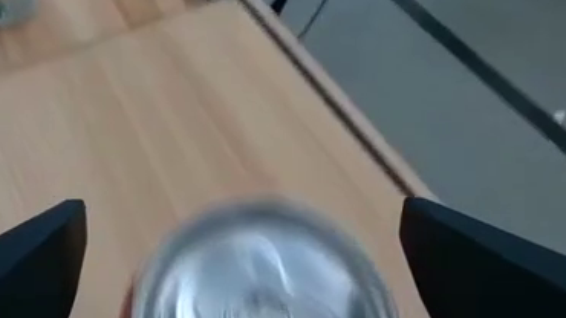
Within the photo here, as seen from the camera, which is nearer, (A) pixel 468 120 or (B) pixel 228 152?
(B) pixel 228 152

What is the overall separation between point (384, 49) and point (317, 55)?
0.709 feet

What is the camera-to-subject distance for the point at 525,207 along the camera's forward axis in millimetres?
1362

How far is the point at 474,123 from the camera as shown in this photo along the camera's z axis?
4.913 feet

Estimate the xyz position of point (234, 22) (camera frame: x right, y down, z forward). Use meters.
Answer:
(-0.033, -0.092, 0.329)

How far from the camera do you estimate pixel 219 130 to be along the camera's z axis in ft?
0.917

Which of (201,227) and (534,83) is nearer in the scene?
(201,227)

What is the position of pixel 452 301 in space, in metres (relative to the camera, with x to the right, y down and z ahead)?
(0.030, 0.026, 0.097)

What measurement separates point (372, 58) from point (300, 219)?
154.0 centimetres

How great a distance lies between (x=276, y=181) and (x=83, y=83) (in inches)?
5.20

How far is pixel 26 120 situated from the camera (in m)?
0.268

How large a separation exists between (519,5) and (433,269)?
1955mm

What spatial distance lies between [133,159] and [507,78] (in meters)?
1.557

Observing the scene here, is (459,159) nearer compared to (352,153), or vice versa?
(352,153)

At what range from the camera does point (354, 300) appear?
110mm

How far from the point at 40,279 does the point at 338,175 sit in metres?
0.206

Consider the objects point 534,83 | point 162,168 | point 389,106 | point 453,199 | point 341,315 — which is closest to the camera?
point 341,315

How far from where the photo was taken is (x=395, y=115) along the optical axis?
1.483 metres

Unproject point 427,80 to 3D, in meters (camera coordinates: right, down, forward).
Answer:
(0.426, -0.240, 1.571)

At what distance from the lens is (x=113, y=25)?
0.379 m

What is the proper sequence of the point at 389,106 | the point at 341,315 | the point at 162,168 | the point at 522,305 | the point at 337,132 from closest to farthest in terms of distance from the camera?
the point at 522,305, the point at 341,315, the point at 162,168, the point at 337,132, the point at 389,106

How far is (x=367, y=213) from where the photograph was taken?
0.263 metres

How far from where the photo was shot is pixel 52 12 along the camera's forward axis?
0.380 m
